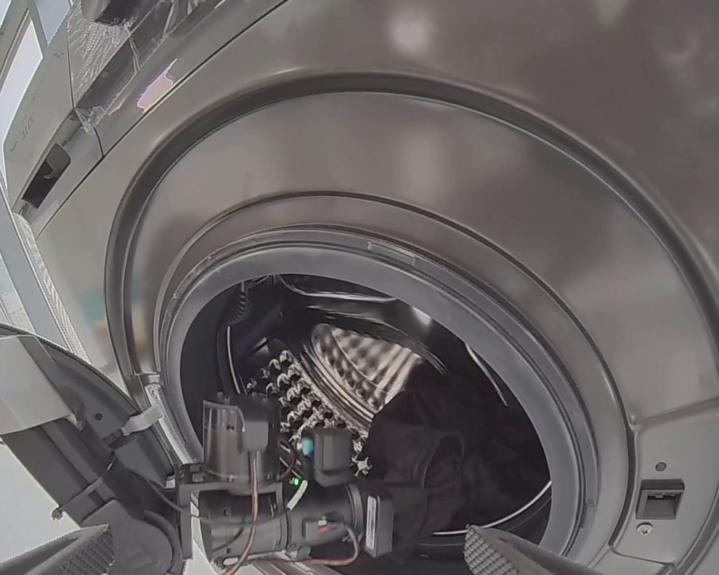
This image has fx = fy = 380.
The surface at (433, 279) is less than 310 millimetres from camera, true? Yes
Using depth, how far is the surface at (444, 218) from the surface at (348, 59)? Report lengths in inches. 2.8 inches
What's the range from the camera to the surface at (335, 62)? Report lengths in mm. 140 millimetres
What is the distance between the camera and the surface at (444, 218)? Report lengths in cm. 15.2 centimetres
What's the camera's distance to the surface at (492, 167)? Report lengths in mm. 135 millimetres
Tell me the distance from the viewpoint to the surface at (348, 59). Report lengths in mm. 138 millimetres
